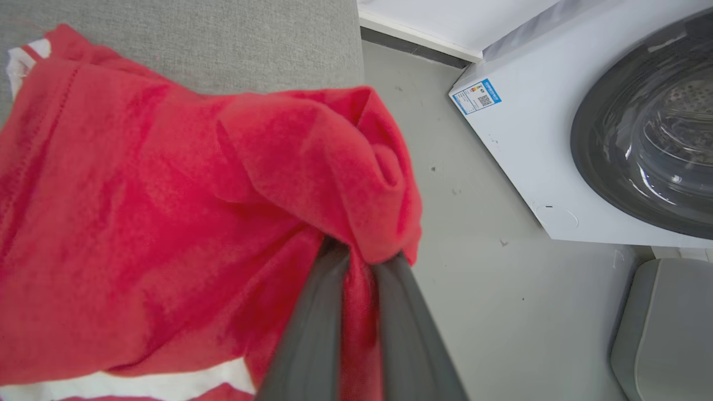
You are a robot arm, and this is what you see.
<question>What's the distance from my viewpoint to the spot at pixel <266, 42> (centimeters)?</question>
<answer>approx. 17.7 cm</answer>
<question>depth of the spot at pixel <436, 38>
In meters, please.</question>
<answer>approx. 0.637 m</answer>
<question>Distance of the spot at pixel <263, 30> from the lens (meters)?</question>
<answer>approx. 0.176 m</answer>
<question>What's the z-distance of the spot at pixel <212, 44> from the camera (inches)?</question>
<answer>approx. 6.2 in</answer>
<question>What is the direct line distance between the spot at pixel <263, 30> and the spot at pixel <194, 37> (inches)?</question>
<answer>approx. 1.7 in</answer>
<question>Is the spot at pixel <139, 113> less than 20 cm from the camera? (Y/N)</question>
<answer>Y</answer>
